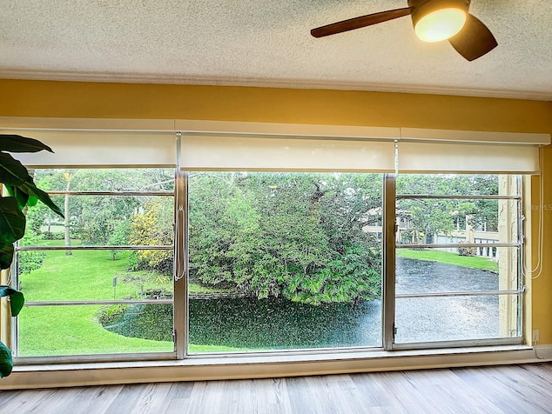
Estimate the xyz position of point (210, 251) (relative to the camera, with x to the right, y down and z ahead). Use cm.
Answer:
(-58, 40, 261)

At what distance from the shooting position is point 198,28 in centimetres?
178

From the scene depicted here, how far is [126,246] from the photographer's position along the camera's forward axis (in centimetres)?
254

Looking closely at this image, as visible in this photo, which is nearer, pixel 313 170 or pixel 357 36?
pixel 357 36

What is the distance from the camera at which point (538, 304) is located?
2.81 metres

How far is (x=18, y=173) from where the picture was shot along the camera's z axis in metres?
1.70

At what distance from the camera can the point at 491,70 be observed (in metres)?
2.28

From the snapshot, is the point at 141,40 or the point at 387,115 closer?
the point at 141,40

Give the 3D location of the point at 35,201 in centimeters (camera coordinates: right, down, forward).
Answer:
(-157, -4, 193)

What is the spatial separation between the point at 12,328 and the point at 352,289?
9.54ft

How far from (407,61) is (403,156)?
0.78m

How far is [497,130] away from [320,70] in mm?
1764

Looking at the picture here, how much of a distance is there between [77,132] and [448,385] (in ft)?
11.9

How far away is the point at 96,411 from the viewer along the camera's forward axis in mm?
2082

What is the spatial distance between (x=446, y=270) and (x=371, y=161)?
1.31 m

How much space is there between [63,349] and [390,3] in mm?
3438

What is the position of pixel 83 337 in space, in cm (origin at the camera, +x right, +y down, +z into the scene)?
(-164, 111, 252)

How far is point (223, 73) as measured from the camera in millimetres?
2350

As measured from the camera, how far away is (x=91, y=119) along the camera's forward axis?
2359 mm

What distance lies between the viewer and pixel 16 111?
2.35 meters

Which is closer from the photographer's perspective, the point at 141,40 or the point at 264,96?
the point at 141,40
